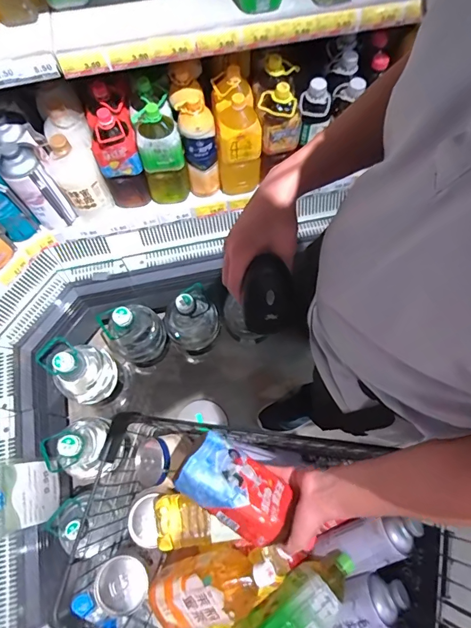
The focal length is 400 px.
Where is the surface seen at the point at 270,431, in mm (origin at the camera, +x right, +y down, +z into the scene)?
(116, 392, 1323)

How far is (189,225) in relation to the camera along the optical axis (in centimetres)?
123.2

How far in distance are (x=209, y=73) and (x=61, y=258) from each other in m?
0.69

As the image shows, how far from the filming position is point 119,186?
1.09 metres

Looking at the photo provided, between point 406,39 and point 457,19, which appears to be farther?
point 406,39

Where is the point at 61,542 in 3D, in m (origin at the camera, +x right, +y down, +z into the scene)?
(-0.440, 0.577, 1.000)

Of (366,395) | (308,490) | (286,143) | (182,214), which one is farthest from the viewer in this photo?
(182,214)

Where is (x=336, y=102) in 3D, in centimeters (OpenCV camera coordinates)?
(25.7, -53.8, 100.9)

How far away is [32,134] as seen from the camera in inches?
40.47

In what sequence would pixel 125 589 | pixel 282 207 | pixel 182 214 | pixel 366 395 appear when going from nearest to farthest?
pixel 282 207
pixel 366 395
pixel 125 589
pixel 182 214

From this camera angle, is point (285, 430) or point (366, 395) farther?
point (285, 430)

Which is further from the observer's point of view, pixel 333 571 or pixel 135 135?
pixel 135 135

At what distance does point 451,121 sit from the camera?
9.20 inches

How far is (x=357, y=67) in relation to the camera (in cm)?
102.4

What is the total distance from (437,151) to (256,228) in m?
0.21

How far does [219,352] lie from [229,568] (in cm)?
90.2

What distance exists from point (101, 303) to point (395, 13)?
1.07 m

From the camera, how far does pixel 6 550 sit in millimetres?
920

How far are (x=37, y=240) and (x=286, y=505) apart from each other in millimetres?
1013

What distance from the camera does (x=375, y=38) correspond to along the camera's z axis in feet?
3.67

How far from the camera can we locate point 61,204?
3.564 ft

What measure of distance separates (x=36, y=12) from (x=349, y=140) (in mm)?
821

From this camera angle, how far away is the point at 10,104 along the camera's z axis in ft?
3.47
